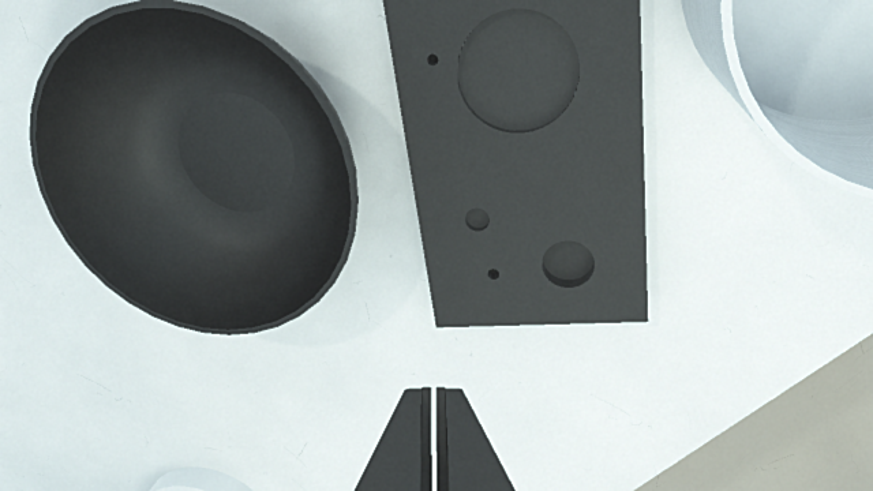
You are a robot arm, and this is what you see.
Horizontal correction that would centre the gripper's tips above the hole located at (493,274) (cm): 8 centimetres
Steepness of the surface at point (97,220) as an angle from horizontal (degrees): 63 degrees
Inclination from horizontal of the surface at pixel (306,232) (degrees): 41 degrees
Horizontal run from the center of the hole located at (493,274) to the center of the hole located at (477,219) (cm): 3 centimetres
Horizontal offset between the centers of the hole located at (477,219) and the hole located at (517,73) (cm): 7 centimetres
